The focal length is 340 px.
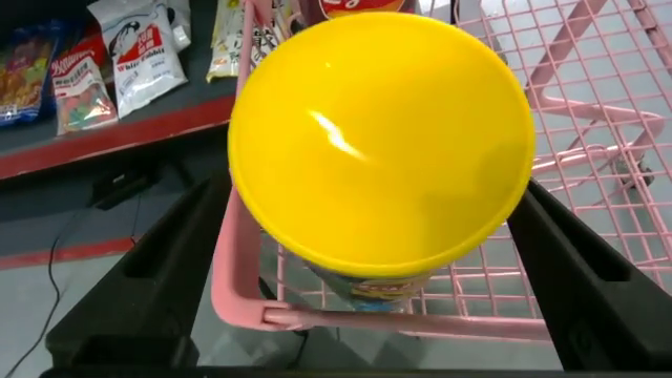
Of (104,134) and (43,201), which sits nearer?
(104,134)

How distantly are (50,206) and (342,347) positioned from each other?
3.425 feet

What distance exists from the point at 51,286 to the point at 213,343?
0.62 metres

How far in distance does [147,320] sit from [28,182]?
1.51 metres

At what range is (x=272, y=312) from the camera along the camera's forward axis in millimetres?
158

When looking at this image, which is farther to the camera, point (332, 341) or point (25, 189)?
point (25, 189)

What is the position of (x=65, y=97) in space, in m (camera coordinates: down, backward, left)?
(-0.163, -0.587, 0.479)

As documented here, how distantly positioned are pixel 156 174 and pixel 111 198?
159 mm

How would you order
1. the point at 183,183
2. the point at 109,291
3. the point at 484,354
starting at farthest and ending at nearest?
the point at 183,183 → the point at 484,354 → the point at 109,291

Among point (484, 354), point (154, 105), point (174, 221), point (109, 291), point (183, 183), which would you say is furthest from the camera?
point (183, 183)

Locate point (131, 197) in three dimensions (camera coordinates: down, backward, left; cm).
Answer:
(2.3, -101.4, 62.2)

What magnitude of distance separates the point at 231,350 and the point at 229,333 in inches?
1.69

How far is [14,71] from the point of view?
0.64 m

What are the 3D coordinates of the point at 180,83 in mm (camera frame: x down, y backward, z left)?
(-169, -538, 253)

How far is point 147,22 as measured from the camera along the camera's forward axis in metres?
0.56

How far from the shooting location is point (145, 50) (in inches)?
21.47

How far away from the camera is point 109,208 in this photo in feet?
3.38

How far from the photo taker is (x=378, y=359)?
2.634 ft

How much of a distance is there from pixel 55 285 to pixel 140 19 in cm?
98.6

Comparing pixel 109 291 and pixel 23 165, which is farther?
pixel 23 165

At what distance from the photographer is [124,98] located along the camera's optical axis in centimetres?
55.5

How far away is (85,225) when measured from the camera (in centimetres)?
104.0

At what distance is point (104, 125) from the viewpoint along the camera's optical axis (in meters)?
0.57
